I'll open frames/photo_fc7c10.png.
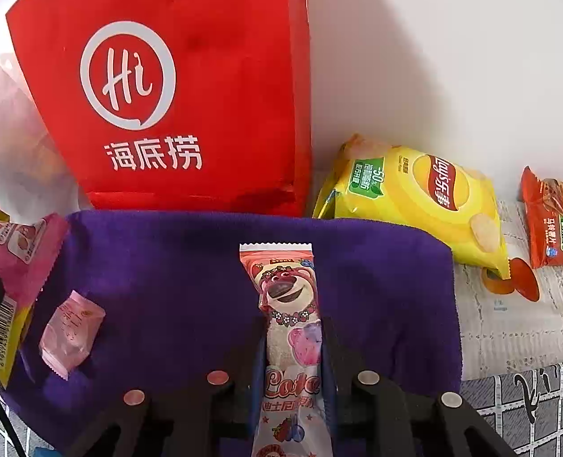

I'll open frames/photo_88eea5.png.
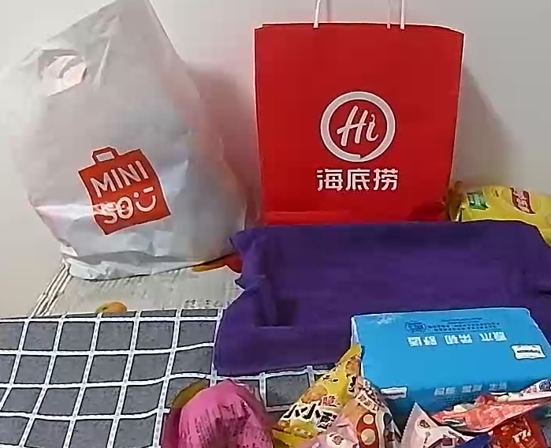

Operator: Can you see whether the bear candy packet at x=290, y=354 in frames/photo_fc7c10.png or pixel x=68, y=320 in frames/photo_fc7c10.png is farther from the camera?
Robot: pixel x=68, y=320 in frames/photo_fc7c10.png
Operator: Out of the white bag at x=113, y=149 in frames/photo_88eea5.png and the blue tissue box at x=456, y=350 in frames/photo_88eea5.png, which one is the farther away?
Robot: white bag
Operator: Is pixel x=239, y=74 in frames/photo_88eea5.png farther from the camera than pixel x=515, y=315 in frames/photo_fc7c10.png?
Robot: yep
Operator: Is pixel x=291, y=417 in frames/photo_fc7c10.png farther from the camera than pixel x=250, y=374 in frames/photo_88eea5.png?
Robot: nope
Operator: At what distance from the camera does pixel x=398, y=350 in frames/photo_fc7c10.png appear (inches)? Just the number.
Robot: 6.0
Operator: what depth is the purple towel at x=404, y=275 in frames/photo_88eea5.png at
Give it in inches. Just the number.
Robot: 20.7
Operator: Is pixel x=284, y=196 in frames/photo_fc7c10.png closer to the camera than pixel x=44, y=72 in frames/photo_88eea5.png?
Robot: yep
